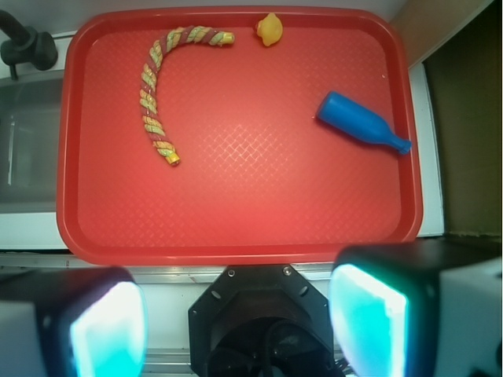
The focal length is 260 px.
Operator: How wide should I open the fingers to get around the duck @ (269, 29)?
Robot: ~31 mm
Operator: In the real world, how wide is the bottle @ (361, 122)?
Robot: ~34 mm
